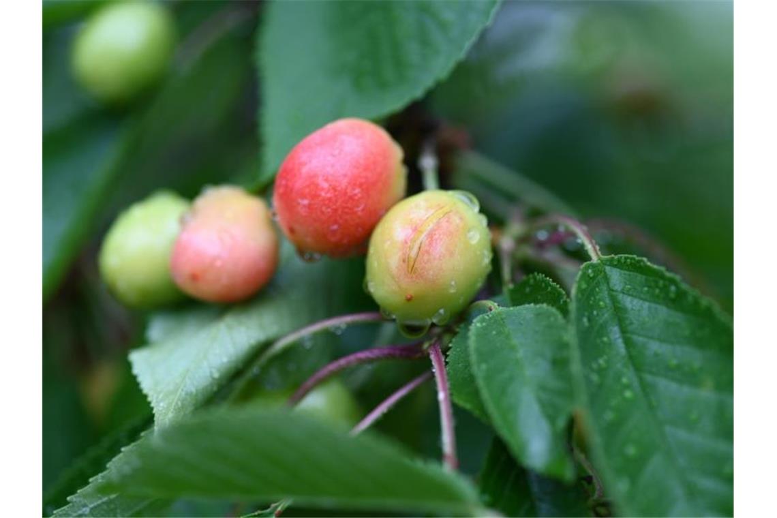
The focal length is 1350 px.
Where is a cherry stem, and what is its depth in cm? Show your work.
Pixel: (299, 336)
Edge pixels: (232, 390), (377, 311)
Size in the image = sqrt((377 - 232)^2 + (390 - 311)^2) = 165 px
Actual size: about 2.3 cm
Depth = focal length * actual size / size in the image = 1350 * 2.3 / 165 = 18.8 cm
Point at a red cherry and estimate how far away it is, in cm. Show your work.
Pixel: (338, 187)
Edge pixels: (294, 243), (383, 129)
Size in the image = sqrt((383 - 294)^2 + (243 - 129)^2) = 145 px
Actual size: about 2.0 cm
Depth = focal length * actual size / size in the image = 1350 * 2.0 / 145 = 18.6 cm
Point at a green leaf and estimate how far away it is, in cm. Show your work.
Pixel: (235, 333)
Edge pixels: (142, 388), (361, 262)
Size in the image = sqrt((361 - 142)^2 + (388 - 262)^2) = 253 px
Actual size: about 3.7 cm
Depth = focal length * actual size / size in the image = 1350 * 3.7 / 253 = 19.7 cm
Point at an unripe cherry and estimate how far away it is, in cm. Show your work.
Pixel: (428, 257)
Edge pixels: (395, 317), (465, 193)
Size in the image = sqrt((465 - 395)^2 + (317 - 193)^2) = 142 px
Actual size: about 1.9 cm
Depth = focal length * actual size / size in the image = 1350 * 1.9 / 142 = 18.1 cm
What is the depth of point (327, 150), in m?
0.184
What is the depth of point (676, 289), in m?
0.169
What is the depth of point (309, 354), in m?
0.201
